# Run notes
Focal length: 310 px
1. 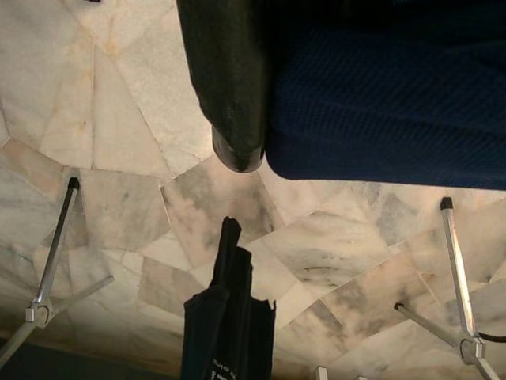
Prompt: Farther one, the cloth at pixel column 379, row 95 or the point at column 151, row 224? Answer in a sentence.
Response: Of the cloth at pixel column 379, row 95 and the point at column 151, row 224, the one sitting further away is the point at column 151, row 224.

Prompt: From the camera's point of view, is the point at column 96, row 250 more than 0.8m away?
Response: yes

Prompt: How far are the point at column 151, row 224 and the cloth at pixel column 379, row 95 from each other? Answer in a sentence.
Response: The segment joining the point at column 151, row 224 and the cloth at pixel column 379, row 95 has a length of 1.002m.

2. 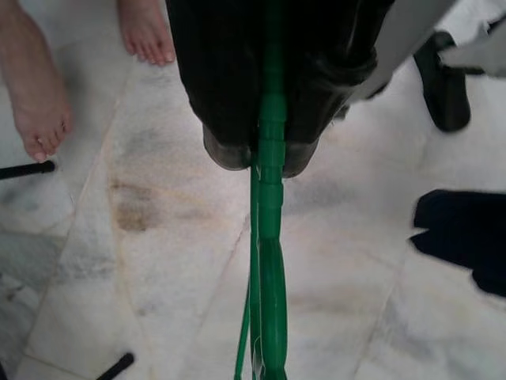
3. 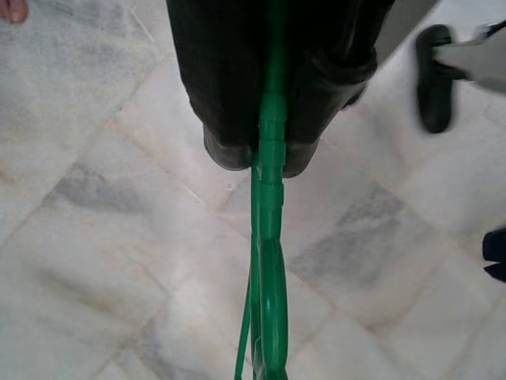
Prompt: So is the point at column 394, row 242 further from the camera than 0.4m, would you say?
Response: yes

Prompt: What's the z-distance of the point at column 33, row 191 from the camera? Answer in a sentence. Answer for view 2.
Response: The distance between the lens and the point at column 33, row 191 is 0.617m.

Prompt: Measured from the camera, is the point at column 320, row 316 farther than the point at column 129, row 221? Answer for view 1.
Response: yes

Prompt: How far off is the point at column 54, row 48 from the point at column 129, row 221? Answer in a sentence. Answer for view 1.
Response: A straight line from the point at column 129, row 221 to the point at column 54, row 48 would be 0.504m long.

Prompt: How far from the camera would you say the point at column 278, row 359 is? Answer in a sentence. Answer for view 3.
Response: The distance between the lens and the point at column 278, row 359 is 0.064m.

